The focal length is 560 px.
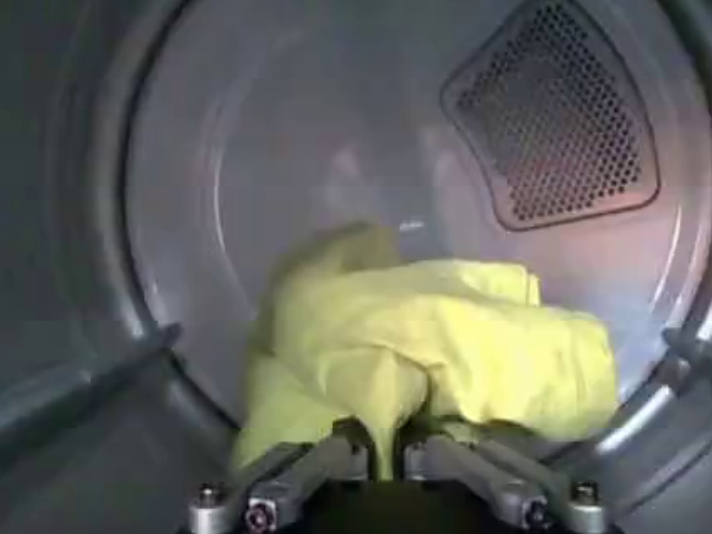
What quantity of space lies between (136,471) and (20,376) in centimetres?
13.2

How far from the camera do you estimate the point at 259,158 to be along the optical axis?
61.3cm

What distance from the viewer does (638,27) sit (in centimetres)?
55.0

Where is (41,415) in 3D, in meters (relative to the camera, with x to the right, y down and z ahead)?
(-0.236, 0.111, 0.410)

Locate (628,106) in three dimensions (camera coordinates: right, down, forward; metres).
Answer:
(0.277, -0.163, 0.563)

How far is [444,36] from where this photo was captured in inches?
22.68

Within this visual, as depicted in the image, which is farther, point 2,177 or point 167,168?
point 167,168

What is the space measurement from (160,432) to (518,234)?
41.8 cm

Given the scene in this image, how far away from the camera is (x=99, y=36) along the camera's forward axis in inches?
20.07

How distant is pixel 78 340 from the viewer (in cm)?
50.5

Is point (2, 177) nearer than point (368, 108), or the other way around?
point (2, 177)

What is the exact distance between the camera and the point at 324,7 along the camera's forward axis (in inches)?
22.73

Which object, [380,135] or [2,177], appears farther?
[380,135]

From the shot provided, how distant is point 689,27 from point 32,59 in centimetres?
59.5

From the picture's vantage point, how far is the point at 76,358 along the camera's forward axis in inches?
19.36

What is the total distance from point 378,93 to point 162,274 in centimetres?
30.8

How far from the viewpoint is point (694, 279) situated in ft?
1.84

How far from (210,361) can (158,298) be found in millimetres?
91

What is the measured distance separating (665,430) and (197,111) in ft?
1.88

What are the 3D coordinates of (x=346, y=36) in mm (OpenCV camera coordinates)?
(-10, -245, 584)

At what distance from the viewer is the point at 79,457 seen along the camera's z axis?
0.44m
